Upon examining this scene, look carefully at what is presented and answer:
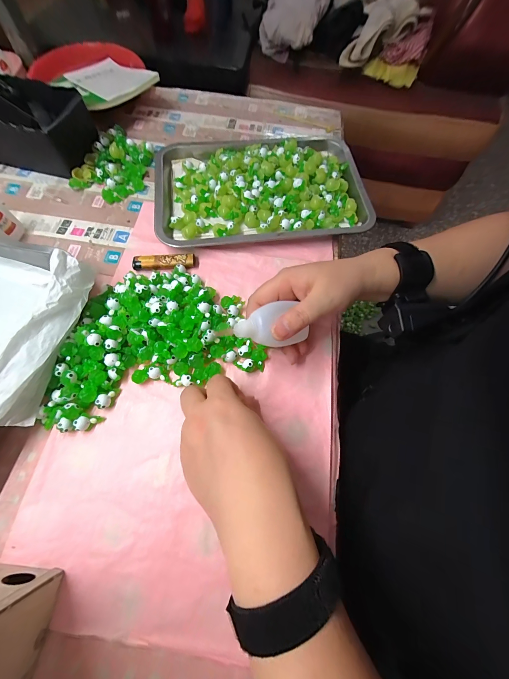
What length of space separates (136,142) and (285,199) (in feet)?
0.94

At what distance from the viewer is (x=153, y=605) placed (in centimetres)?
22.4

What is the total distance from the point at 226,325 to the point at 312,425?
14.7 cm

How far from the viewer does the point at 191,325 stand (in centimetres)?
30.2

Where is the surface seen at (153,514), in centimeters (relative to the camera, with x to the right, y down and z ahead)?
(-9.5, 16.6, 25.0)

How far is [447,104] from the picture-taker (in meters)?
0.81

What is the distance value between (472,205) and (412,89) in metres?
0.81

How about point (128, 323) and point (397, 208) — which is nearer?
point (128, 323)

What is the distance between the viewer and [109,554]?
0.777 feet

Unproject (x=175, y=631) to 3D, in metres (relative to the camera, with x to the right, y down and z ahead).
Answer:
(-0.065, 0.241, 0.218)

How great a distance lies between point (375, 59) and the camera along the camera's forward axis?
2.556ft

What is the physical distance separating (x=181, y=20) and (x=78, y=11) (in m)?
0.43

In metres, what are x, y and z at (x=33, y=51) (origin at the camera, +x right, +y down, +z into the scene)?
(-0.397, -0.518, 0.476)

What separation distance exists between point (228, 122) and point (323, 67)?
0.60 metres

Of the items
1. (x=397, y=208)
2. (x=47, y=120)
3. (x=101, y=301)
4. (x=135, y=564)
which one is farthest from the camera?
(x=397, y=208)

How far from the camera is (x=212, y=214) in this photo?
1.291ft

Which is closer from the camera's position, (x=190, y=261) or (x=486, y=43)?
(x=190, y=261)

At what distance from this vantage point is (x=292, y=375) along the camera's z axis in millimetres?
308

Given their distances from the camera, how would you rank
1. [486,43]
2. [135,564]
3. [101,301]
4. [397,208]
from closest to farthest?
[135,564] → [101,301] → [486,43] → [397,208]

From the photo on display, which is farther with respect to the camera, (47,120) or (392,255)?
(47,120)

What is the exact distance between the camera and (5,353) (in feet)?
0.81

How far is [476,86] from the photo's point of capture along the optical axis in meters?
0.87

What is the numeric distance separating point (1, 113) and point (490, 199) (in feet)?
6.15
